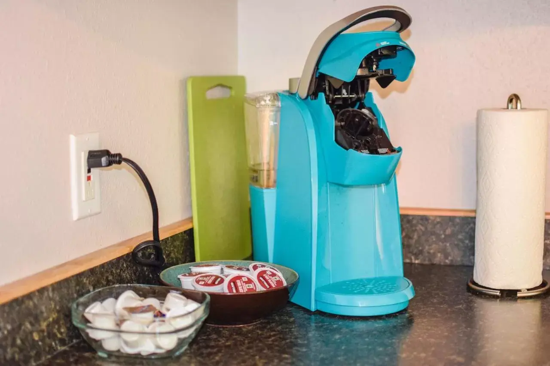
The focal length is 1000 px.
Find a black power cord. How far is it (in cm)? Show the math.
Location: (147, 244)
Edges: (108, 150), (161, 266)
Apparent span = sqrt((161 - 108)^2 + (266 - 150)^2) = 128 px
Physical span ≈ 17.4 cm
Depth = focal length * physical span / apparent span = 1000 * 17.4 / 128 = 135.9 cm
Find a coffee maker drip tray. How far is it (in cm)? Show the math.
Location: (365, 297)
Edges: (316, 300), (413, 292)
Apparent span = sqrt((413 - 316)^2 + (300 - 292)^2) = 97 px
Physical span ≈ 13.2 cm
Depth = focal length * physical span / apparent span = 1000 * 13.2 / 97 = 136.1 cm
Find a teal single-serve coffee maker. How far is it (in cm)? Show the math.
Location: (333, 170)
Edges: (328, 311), (337, 21)
Apparent span = sqrt((337 - 328)^2 + (311 - 21)^2) = 290 px
Physical span ≈ 40.8 cm
Depth = focal length * physical span / apparent span = 1000 * 40.8 / 290 = 140.7 cm
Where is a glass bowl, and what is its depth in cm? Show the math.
Location: (139, 335)
Edges: (73, 323), (203, 322)
Apparent span = sqrt((203 - 73)^2 + (323 - 322)^2) = 130 px
Physical span ≈ 15.6 cm
Depth = focal length * physical span / apparent span = 1000 * 15.6 / 130 = 120.0 cm
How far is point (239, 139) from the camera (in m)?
1.639
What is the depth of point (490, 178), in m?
1.444
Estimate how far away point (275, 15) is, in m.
1.678
